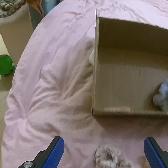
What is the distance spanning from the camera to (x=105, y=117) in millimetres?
259

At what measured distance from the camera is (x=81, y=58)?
373 millimetres

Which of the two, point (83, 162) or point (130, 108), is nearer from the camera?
point (83, 162)

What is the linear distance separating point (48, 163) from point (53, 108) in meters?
0.204

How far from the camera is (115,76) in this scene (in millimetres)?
302

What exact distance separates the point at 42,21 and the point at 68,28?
10.6 cm

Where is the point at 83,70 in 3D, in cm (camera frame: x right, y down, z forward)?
(-0.2, -3.6, 34.3)

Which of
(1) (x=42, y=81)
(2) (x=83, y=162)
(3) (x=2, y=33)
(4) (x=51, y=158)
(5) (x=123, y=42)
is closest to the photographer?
(4) (x=51, y=158)

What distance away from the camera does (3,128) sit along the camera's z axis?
2.561 ft

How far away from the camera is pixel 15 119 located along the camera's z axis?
0.930 ft

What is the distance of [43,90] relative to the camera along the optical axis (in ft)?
1.034

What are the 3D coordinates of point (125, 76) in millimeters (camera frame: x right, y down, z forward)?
(98, -19, 301)

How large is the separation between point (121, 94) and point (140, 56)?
12.2 cm

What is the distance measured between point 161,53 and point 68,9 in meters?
0.443

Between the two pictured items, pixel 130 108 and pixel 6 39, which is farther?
pixel 6 39

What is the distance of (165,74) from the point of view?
0.980 feet

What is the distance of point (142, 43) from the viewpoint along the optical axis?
11.43 inches

